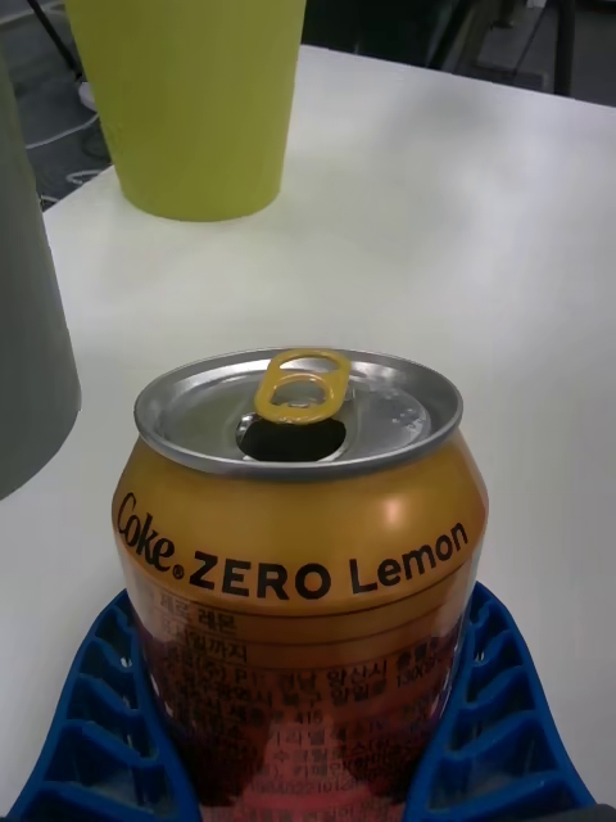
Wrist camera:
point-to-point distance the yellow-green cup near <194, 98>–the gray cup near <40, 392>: 10.4 inches.
